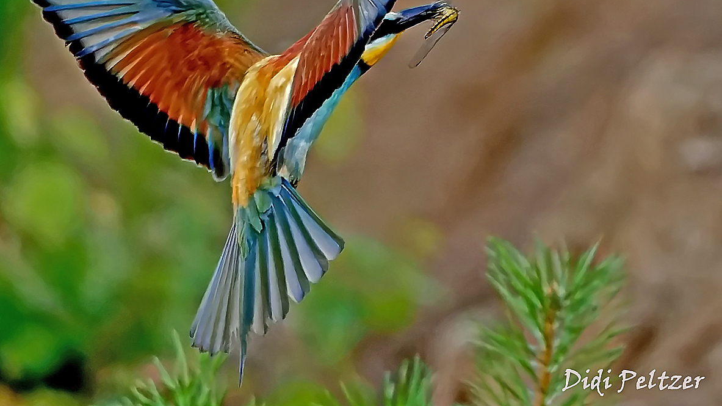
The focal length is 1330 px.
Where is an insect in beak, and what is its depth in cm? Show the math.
Position in the image: (436, 32)
Endpoints: (411, 68), (452, 7)
Apparent size = √((452 - 411)² + (68 - 7)²) = 73 px
Actual size ≈ 3.5 cm
Depth = focal length × actual size / apparent size = 1330 × 3.5 / 73 = 63.8 cm
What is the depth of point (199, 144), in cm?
68.0
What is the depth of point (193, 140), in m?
0.679
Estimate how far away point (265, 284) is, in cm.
61.5
